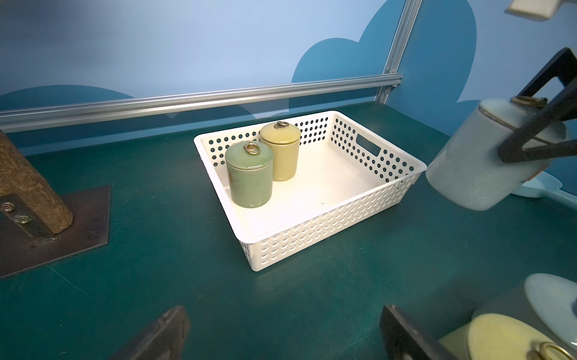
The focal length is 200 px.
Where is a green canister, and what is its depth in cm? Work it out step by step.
Pixel: (249, 156)
Endpoints: (249, 141), (249, 207)
Apparent span = 207 - 141 = 66 px
True span: about 10.3 cm
Depth = focal length * true span / apparent span = 200 * 10.3 / 66 = 31.2 cm
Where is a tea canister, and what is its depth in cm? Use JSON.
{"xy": [279, 134], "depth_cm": 35.8}
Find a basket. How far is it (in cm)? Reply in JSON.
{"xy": [355, 176], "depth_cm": 42.1}
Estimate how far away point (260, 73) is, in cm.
56.2
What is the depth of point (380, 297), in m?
0.258
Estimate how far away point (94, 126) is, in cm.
45.2
